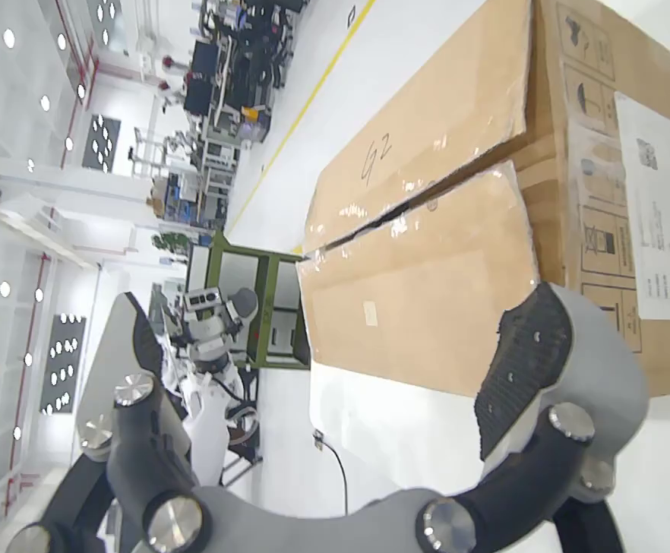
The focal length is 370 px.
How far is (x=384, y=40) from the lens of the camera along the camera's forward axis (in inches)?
82.66

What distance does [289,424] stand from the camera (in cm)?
286.2

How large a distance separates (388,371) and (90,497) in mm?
243

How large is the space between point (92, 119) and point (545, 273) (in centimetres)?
771.1

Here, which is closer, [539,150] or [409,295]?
[539,150]

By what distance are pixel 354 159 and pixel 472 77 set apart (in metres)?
0.152

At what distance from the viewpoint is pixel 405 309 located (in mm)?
267

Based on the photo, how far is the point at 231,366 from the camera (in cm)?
62.1

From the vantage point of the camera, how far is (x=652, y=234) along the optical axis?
0.636 feet

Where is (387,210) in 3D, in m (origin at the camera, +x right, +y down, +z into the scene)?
(0.037, -0.049, 0.275)

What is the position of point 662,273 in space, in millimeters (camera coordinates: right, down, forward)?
(183, -2, 195)

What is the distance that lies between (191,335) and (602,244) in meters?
0.527

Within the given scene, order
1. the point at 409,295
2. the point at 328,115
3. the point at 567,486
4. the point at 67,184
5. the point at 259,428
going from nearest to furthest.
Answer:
the point at 567,486 → the point at 409,295 → the point at 328,115 → the point at 259,428 → the point at 67,184

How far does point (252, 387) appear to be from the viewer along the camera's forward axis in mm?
3732

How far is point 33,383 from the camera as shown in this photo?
5813mm

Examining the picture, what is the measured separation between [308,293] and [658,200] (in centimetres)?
31.7

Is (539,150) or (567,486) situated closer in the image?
(567,486)

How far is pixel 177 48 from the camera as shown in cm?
577.4

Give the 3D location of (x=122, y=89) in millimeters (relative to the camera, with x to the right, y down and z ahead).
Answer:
(-3692, -3226, 6078)

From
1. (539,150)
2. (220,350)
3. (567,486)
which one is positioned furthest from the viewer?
(220,350)

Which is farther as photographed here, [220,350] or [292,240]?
[292,240]

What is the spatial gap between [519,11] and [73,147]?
766.0 centimetres

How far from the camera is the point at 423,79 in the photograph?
26.1cm
